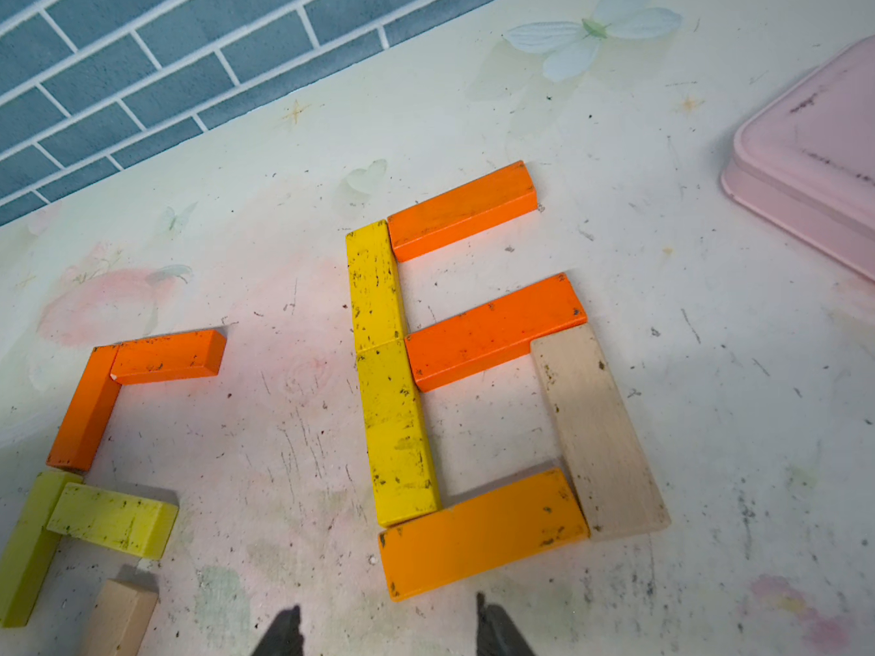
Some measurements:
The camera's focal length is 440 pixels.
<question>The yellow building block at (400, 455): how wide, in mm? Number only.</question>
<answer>30</answer>
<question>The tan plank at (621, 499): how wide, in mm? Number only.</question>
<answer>30</answer>
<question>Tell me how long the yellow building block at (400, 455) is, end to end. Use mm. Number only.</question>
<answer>89</answer>
